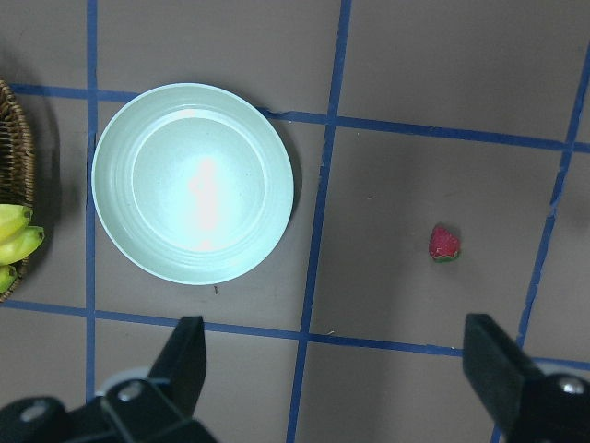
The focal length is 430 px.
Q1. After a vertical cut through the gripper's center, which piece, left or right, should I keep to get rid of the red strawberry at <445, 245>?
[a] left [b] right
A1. [a] left

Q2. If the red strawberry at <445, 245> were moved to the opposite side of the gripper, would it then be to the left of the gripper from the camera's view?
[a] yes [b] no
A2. [a] yes

